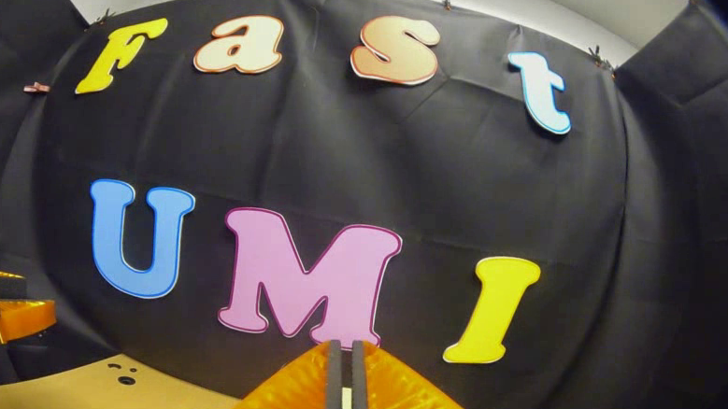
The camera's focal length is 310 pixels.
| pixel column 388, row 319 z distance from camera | 57 centimeters |
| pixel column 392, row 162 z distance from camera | 59 centimeters |
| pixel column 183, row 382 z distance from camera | 61 centimeters |
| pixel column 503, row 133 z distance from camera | 60 centimeters |
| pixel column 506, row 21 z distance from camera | 64 centimeters |
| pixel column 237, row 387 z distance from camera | 60 centimeters |
